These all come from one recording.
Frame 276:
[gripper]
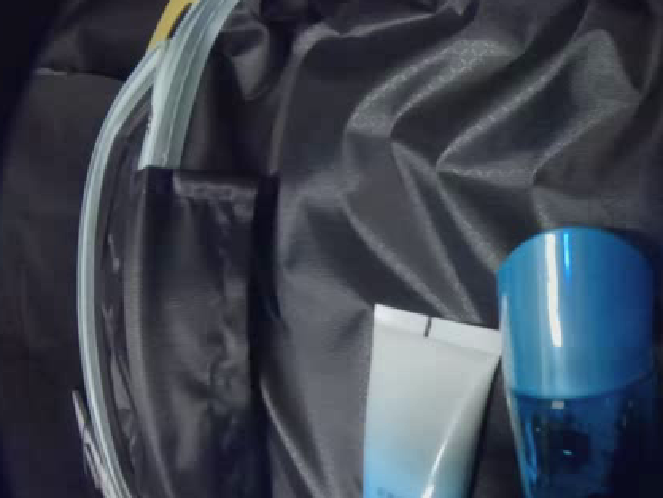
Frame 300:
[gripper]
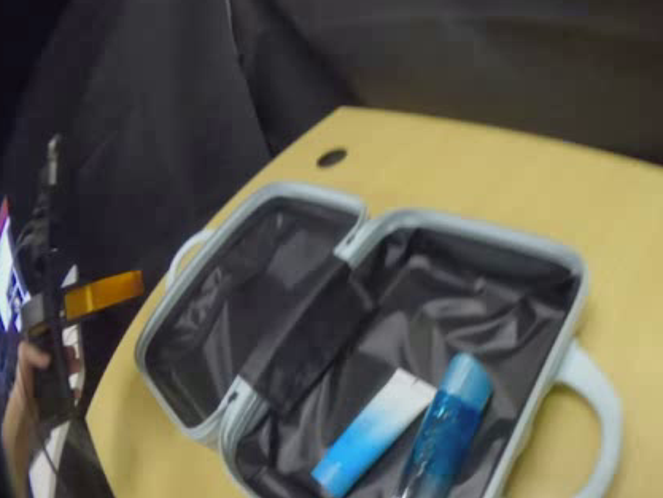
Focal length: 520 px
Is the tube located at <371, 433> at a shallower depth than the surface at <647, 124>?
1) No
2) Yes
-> 2) Yes
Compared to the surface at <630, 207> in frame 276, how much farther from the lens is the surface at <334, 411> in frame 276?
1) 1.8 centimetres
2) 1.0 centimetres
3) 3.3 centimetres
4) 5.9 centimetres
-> 4) 5.9 centimetres
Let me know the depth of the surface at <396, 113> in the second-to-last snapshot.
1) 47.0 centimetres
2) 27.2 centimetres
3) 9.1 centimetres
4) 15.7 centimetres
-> 4) 15.7 centimetres
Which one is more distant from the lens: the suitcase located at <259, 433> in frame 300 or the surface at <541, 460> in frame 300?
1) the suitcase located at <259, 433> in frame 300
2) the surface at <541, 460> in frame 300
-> 1) the suitcase located at <259, 433> in frame 300
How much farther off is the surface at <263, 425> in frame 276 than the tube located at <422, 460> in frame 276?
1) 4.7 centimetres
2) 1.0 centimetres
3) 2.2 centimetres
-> 1) 4.7 centimetres
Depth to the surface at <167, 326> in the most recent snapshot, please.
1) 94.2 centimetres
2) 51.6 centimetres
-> 2) 51.6 centimetres
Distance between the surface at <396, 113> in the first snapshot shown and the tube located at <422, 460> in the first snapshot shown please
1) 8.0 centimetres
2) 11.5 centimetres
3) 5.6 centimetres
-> 2) 11.5 centimetres
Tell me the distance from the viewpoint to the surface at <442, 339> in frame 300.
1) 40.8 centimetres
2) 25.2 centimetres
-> 1) 40.8 centimetres
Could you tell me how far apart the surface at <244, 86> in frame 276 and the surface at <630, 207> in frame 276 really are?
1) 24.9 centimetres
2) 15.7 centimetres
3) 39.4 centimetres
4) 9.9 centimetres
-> 2) 15.7 centimetres
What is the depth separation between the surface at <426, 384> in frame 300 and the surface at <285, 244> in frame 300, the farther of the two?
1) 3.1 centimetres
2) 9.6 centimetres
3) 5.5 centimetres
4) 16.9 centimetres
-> 4) 16.9 centimetres
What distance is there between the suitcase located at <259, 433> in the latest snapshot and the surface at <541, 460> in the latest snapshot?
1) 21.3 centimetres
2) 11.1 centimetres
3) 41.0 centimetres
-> 1) 21.3 centimetres
